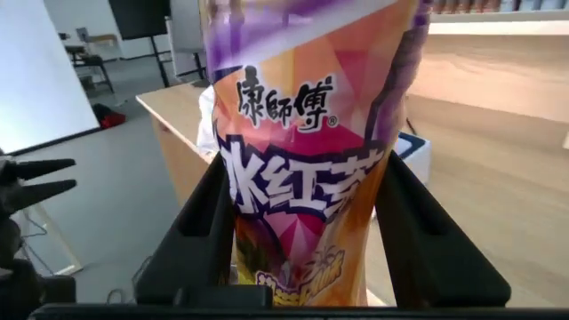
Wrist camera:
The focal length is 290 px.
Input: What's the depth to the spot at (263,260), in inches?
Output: 3.8 in
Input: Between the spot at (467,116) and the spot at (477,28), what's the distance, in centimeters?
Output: 17.8 cm
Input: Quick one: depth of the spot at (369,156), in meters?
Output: 0.080 m
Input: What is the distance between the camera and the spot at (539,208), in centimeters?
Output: 34.5 cm
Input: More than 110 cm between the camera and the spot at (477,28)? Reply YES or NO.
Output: NO
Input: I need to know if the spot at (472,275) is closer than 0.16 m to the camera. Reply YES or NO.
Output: YES
